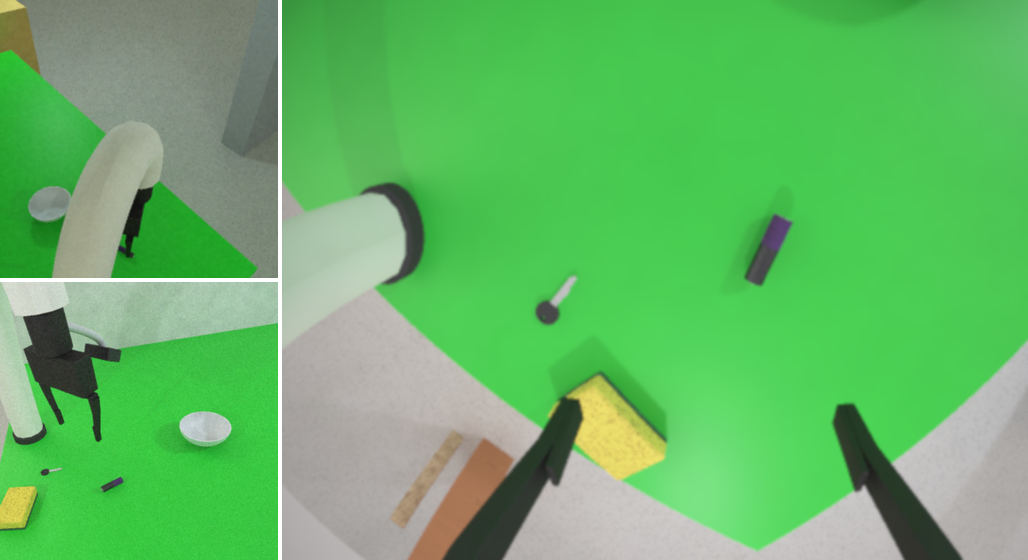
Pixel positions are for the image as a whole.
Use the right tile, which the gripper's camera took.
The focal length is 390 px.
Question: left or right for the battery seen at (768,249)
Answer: Right

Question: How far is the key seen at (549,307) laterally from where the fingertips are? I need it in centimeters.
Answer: 13 cm to the left

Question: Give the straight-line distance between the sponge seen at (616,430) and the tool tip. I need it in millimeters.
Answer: 194 mm

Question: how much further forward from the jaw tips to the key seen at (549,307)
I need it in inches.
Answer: 6 in

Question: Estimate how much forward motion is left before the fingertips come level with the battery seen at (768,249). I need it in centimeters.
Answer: 14 cm

